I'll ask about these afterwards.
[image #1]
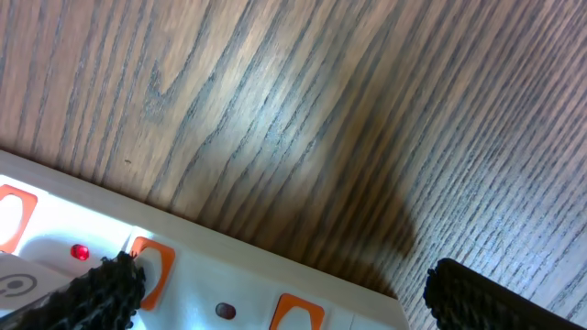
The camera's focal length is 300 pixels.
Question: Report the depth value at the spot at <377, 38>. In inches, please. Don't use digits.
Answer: four inches

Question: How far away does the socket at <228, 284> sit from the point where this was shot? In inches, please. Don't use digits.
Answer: four inches

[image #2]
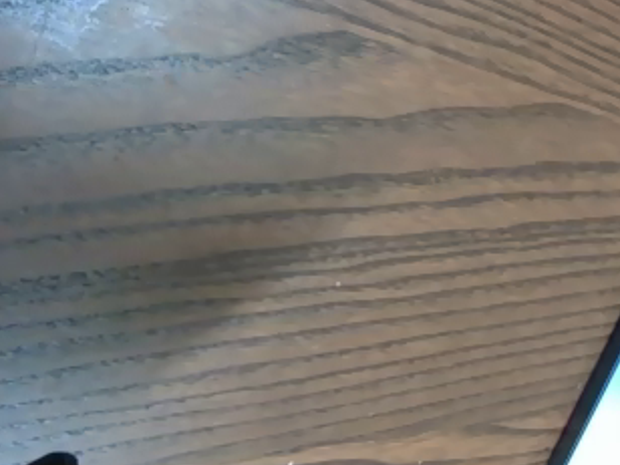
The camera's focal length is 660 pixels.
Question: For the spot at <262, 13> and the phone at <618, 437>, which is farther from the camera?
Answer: the phone at <618, 437>

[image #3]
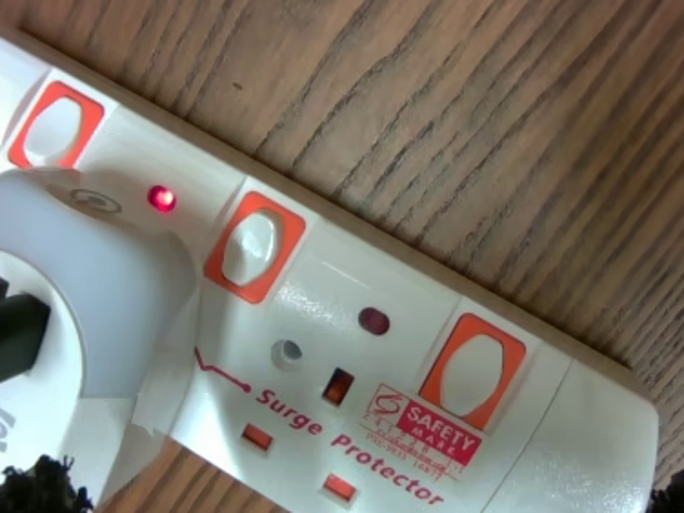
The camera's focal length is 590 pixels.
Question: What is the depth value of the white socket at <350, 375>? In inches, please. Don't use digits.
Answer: five inches

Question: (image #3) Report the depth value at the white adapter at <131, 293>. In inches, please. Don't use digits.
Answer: four inches

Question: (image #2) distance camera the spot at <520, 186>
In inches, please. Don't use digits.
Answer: eight inches

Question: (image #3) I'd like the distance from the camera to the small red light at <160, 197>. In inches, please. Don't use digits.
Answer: five inches

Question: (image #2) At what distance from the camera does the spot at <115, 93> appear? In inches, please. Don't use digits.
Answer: five inches

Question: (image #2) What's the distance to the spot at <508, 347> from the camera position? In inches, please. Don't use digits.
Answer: nine inches

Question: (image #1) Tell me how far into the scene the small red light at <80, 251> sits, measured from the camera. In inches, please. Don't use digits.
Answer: four inches

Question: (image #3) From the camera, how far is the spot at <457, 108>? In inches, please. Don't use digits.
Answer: five inches

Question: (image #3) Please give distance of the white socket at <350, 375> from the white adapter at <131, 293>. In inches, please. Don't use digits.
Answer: two inches

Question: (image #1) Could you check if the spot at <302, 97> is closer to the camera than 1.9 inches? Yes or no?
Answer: no

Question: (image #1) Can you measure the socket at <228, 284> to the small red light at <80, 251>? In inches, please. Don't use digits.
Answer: two inches

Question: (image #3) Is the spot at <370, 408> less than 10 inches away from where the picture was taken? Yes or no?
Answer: yes

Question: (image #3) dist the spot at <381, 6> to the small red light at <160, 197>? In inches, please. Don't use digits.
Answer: three inches

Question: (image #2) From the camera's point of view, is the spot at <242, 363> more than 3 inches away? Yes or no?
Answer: yes

